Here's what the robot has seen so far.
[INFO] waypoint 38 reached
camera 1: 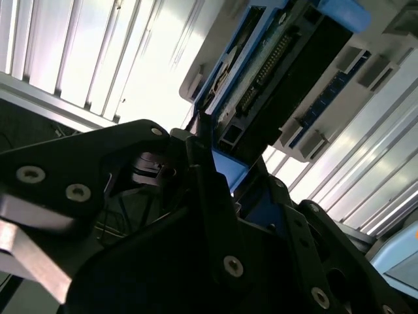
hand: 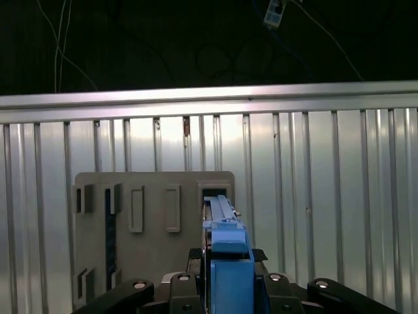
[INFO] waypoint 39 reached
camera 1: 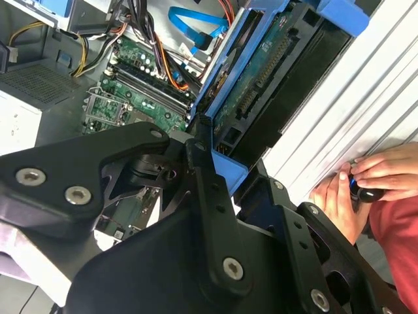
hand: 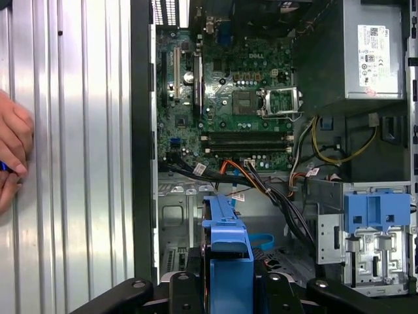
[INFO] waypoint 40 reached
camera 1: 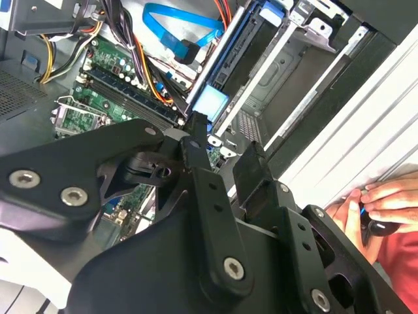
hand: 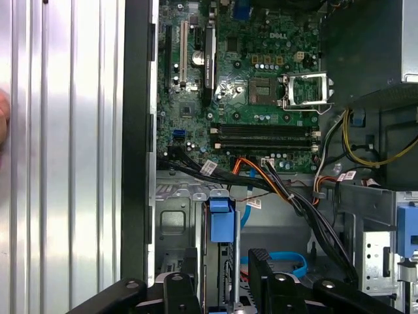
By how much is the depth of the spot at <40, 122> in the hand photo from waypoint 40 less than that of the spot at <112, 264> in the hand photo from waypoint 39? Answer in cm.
7.9
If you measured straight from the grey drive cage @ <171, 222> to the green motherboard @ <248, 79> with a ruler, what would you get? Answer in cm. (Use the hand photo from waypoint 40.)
23.9
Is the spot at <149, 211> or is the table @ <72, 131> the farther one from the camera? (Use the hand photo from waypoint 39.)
table @ <72, 131>
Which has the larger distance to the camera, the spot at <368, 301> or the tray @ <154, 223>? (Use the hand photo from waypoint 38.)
tray @ <154, 223>
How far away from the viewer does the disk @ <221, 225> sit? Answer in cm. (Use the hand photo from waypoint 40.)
23.3
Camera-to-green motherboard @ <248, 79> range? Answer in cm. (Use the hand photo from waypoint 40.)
38.0
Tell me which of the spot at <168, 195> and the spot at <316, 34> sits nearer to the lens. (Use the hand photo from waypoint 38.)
spot at <168, 195>
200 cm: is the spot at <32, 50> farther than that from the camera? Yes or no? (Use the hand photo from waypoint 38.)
No
